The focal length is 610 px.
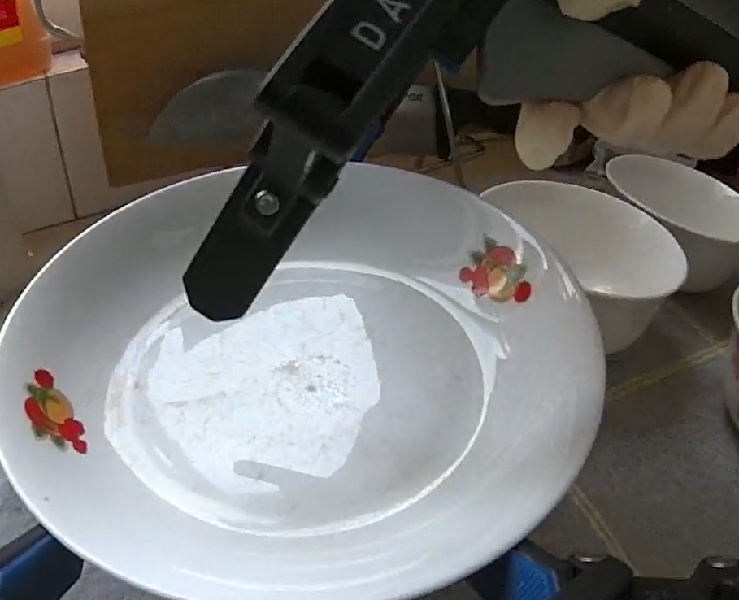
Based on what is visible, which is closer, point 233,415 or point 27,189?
point 233,415

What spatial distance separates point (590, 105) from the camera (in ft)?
0.56

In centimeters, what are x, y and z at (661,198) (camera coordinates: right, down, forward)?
(20.7, -7.5, 39.0)

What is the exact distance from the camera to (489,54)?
6.27 inches

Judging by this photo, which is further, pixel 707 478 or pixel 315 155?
pixel 707 478

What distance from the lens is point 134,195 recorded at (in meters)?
0.41

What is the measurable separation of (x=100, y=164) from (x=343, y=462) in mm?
325

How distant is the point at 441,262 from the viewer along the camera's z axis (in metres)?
0.19

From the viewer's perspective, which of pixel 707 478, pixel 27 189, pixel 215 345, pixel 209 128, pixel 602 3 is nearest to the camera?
pixel 602 3

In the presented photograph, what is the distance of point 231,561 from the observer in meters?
0.12

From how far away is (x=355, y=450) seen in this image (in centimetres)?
15.8

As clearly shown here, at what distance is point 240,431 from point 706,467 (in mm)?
209

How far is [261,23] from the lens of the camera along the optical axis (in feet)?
1.06

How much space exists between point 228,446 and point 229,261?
5.3 cm

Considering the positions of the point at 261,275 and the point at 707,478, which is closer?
the point at 261,275

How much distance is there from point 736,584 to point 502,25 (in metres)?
0.14

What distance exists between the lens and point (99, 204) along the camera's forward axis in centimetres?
40.2

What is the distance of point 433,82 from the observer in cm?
36.4

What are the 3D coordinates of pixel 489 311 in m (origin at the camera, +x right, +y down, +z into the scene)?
(0.035, 0.003, 0.175)

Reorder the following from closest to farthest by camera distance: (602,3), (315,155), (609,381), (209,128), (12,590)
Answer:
(12,590)
(315,155)
(602,3)
(609,381)
(209,128)

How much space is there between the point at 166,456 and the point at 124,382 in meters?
0.03

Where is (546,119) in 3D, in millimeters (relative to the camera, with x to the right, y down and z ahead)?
(55, -55, 175)

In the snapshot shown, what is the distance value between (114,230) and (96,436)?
73 millimetres
